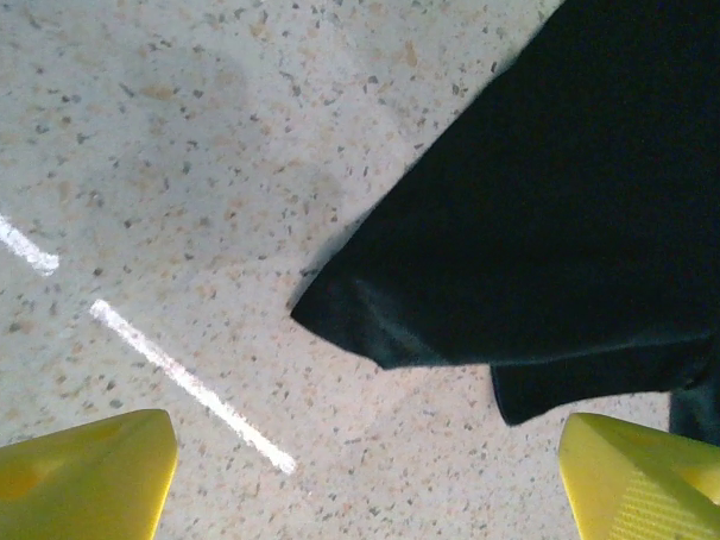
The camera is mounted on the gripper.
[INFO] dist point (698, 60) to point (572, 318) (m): 0.111
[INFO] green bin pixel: no green bin visible
